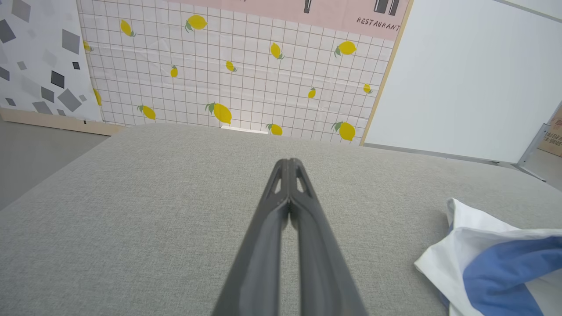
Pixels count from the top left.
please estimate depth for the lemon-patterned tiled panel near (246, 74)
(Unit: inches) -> 35.3 in
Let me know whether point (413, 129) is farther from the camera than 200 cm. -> no
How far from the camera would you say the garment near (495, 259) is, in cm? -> 20.4 cm
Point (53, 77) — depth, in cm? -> 89.5 cm
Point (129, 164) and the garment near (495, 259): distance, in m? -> 0.477 m
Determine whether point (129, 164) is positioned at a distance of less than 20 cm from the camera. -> no
